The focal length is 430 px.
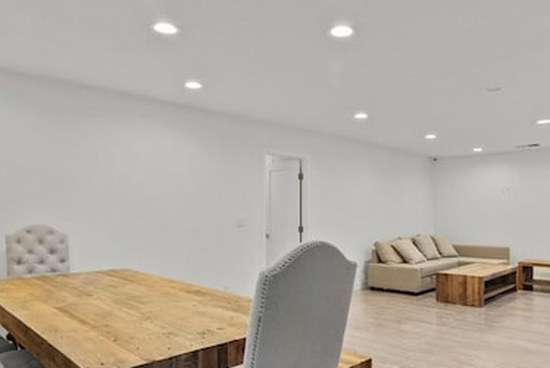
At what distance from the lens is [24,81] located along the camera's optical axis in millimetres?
3840

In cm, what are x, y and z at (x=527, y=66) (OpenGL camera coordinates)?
(198, 91, -324)

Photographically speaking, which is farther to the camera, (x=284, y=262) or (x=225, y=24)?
(x=225, y=24)

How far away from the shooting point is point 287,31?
2788mm

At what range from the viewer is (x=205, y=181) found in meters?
4.97

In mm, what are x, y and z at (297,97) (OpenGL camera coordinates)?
(248, 866, -4381)

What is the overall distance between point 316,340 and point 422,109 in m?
3.89

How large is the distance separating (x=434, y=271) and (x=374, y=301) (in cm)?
134

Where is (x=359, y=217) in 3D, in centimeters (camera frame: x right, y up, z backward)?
(141, -55, -690)

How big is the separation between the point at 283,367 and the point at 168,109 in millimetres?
3867

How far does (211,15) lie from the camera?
260cm

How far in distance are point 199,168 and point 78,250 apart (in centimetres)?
152

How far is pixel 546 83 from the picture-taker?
11.9 ft

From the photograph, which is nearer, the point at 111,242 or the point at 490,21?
the point at 490,21

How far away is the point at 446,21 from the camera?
253 centimetres

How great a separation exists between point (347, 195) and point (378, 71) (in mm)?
3433

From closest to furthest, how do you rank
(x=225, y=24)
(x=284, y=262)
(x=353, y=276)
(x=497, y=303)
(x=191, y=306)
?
(x=284, y=262), (x=353, y=276), (x=191, y=306), (x=225, y=24), (x=497, y=303)

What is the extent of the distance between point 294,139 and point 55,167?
303 cm

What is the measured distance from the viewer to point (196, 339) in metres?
1.60

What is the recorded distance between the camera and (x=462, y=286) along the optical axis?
5510mm

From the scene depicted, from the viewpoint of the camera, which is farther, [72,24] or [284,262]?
[72,24]

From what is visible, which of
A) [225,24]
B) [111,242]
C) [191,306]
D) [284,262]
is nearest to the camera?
[284,262]

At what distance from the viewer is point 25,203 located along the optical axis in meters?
3.79
